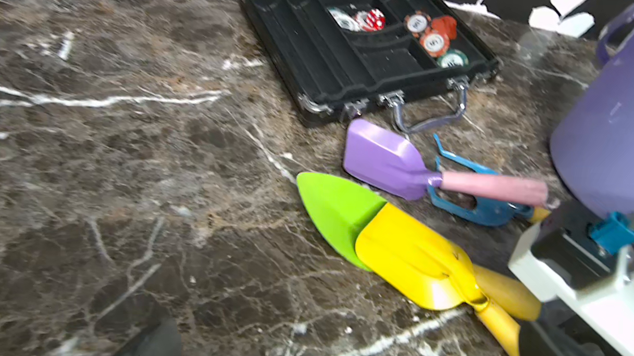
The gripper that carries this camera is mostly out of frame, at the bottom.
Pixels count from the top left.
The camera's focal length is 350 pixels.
How far to go forward till I'm level with the green blade at 344,206?
=> Roughly 0.167 m ahead of the tips.
What left-right shift would put the TCP in line with the green blade at 344,206?
=> Probably 0.003 m left.
